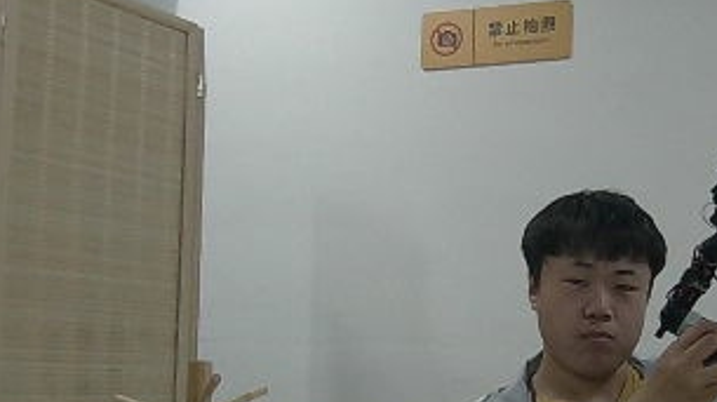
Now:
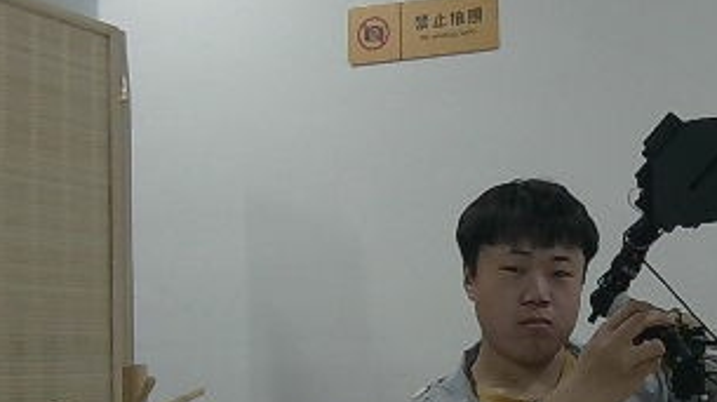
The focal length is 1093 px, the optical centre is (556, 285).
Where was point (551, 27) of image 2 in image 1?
[625, 37]
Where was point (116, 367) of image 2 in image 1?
[181, 362]
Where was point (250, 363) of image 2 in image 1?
[311, 362]
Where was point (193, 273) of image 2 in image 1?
[259, 270]
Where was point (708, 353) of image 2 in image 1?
out of view
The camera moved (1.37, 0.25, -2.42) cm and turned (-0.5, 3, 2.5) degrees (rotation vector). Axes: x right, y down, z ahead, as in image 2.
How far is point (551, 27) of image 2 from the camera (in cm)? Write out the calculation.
Same point in image 1: (625, 37)
Lens distortion: small
Without the rotation = (625, 37) rotated by (0.5, -3, -2.5) degrees = (557, 26)
Disparity in x = 557 − 551 = 6 px, too small to triangulate
Depth ≈ 268.5 cm
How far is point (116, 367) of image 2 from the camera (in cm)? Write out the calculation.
Same point in image 1: (181, 362)
Lens distortion: small
Without the rotation = (181, 362) rotated by (0.5, -3, -2.5) degrees = (120, 372)
Disparity in y = 372 − 367 = 5 px, too small to triangulate
Depth ≈ 198.3 cm
